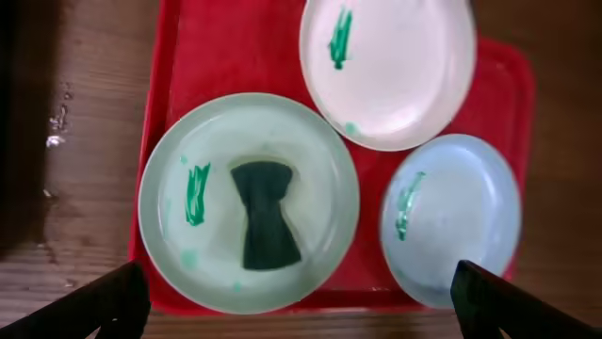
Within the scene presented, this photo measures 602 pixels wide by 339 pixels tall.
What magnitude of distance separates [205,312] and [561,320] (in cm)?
24.9

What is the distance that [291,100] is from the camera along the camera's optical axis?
0.872 ft

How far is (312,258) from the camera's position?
28.9cm

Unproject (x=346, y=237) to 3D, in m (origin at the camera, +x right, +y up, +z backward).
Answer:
(0.043, -0.064, -0.288)

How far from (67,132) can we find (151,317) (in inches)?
6.42

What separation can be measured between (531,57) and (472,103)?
0.12 meters

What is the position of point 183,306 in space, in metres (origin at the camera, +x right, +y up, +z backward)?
(-0.096, -0.112, -0.247)

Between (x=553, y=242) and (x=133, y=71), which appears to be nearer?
(x=133, y=71)

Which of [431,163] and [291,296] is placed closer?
[291,296]

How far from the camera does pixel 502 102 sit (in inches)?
14.21

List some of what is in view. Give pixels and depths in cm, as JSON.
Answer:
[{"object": "dark green sponge", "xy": [265, 226], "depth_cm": 25.0}]

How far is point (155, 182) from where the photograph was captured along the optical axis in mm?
241

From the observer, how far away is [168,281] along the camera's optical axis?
23.7 cm

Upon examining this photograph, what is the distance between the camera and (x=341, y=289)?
304mm

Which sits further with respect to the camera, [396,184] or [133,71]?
[396,184]

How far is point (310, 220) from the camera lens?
0.950 ft

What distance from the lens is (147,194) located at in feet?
0.77

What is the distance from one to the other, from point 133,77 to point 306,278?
8.89 inches
